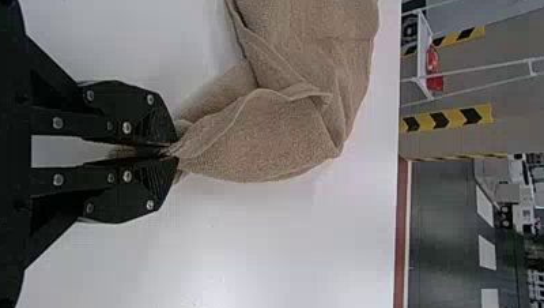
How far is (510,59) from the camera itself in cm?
182.9

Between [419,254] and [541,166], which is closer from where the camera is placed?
[419,254]

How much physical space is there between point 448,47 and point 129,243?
8.321 feet

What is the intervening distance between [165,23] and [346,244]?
346 mm

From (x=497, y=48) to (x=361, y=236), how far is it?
2.158 metres

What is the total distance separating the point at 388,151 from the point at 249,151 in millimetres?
360

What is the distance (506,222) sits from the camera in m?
7.811

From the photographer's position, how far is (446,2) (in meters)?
2.128

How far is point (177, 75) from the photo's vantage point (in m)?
0.240

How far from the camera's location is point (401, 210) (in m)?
2.710

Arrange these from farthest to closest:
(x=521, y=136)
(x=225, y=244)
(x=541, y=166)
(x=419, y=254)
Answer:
(x=541, y=166)
(x=419, y=254)
(x=521, y=136)
(x=225, y=244)

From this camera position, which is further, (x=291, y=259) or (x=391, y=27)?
(x=391, y=27)

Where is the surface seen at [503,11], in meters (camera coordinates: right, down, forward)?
(1.573, -0.965, 1.942)

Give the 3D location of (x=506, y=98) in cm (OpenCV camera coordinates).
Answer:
(145.6, -34.2, 178.2)

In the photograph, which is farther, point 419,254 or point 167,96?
point 419,254

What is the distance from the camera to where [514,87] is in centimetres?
176.5

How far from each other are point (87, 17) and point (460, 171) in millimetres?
5515

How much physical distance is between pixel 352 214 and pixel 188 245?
26.9 centimetres

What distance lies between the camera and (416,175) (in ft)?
10.202

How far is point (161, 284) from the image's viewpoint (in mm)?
218

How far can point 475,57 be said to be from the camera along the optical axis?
1.983 metres

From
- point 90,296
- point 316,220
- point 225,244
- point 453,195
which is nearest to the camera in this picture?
point 90,296

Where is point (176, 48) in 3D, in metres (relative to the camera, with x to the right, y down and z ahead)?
(-0.078, -0.086, 0.241)
